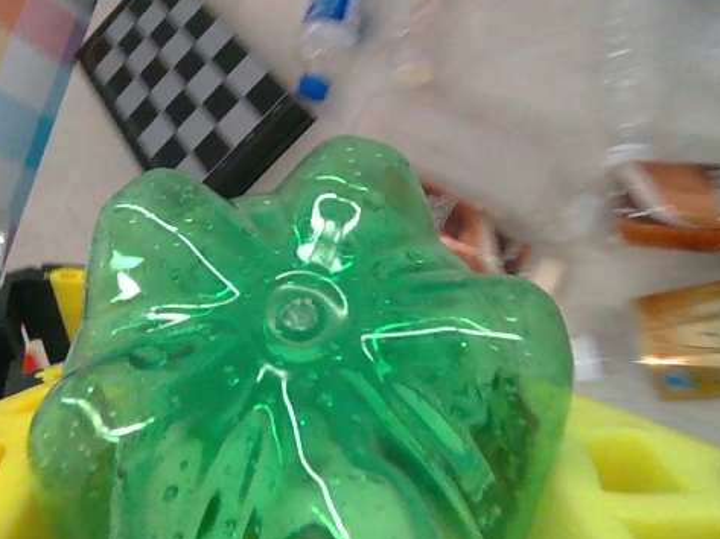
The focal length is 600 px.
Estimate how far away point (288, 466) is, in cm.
6.5
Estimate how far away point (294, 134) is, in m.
0.615
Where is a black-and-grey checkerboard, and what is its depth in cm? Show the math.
Location: (198, 107)
Opposite edges: (133, 148), (237, 39)
Span in the image = sqrt((237 - 133)^2 + (148 - 39)^2) = 151 px
Real span: about 17.2 cm
Distance from the camera = focal length * real span / span in the image = 600 * 17.2 / 151 = 68.3 cm
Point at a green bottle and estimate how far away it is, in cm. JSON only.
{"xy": [293, 376], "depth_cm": 7.1}
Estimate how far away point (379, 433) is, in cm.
6.7
